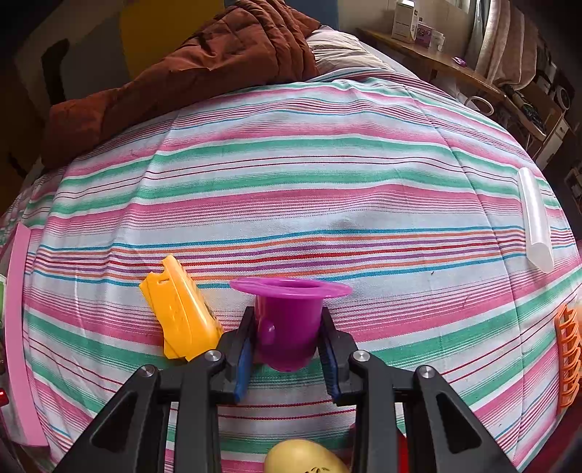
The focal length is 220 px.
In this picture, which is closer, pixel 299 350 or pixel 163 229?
pixel 299 350

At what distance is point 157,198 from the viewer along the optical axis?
0.533ft

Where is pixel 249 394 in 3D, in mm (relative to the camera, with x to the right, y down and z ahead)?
(-20, 75, 102)

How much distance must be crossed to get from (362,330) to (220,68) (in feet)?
1.037

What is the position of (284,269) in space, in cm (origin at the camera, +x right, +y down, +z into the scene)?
(-0.1, 0.9, 13.3)

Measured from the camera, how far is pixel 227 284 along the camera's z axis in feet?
0.428

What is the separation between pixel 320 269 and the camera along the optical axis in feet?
0.435

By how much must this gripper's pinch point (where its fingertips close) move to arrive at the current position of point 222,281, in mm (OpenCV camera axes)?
(-39, -20, 2)

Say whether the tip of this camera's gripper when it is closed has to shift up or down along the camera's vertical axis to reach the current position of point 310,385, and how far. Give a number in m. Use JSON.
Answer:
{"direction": "down", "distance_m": 0.033}

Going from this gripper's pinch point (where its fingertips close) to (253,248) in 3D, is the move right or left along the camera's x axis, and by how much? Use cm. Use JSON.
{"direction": "left", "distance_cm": 2.1}

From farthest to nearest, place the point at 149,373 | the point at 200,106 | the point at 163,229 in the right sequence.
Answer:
1. the point at 200,106
2. the point at 163,229
3. the point at 149,373

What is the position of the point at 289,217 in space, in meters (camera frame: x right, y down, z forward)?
(0.003, -0.025, 0.149)

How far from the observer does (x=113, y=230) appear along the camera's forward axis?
0.492ft

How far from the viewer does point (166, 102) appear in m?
0.211

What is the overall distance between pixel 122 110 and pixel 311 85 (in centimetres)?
25.9

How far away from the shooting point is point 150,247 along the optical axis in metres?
0.143

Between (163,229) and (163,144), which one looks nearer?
(163,229)

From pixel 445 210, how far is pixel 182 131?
273 millimetres

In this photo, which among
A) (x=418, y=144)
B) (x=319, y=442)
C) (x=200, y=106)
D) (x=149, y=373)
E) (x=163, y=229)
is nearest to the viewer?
(x=149, y=373)

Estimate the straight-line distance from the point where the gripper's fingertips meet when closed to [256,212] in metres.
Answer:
0.072

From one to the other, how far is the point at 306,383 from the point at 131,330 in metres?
0.115

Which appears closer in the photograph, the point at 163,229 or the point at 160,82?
the point at 163,229

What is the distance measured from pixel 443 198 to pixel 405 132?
0.090 metres

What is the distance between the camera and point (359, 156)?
173 mm

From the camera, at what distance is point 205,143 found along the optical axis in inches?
7.38

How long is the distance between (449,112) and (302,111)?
0.244 metres

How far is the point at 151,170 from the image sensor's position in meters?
0.176
